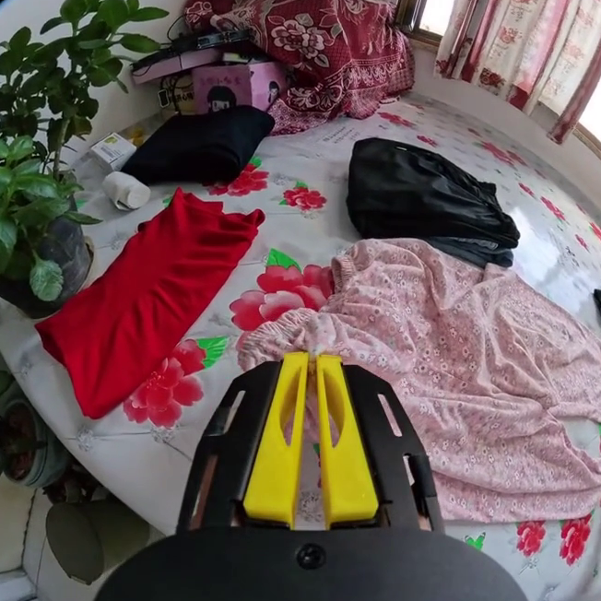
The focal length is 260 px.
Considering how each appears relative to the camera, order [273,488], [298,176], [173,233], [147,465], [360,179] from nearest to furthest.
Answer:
[273,488], [147,465], [173,233], [360,179], [298,176]

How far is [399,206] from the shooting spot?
0.391 meters

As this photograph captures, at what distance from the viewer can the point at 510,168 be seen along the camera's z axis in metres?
0.805

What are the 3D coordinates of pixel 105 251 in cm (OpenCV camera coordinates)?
(-33.6, -10.1, 38.1)

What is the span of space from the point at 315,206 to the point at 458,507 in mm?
505

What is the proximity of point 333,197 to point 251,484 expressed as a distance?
0.488 metres

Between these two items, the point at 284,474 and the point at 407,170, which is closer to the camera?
the point at 284,474

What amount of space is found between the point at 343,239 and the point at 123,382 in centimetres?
36.6

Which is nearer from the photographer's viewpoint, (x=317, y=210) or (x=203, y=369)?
(x=203, y=369)

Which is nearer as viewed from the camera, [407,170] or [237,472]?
[237,472]

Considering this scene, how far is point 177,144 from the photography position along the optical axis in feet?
1.518

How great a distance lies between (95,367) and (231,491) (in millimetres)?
292

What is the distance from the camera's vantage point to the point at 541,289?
424mm

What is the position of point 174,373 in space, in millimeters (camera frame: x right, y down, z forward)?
(-150, 80, 277)

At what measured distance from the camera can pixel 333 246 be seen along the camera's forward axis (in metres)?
0.401

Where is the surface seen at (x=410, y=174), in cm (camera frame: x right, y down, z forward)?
(19.3, -23.7, 42.7)

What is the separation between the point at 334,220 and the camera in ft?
1.433

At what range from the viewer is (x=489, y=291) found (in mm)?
364

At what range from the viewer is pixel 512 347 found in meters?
0.316

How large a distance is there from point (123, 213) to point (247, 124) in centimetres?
31.0

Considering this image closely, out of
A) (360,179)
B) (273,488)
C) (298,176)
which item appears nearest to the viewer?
(273,488)

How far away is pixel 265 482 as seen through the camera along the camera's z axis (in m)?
0.059

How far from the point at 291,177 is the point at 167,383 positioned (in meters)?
0.437
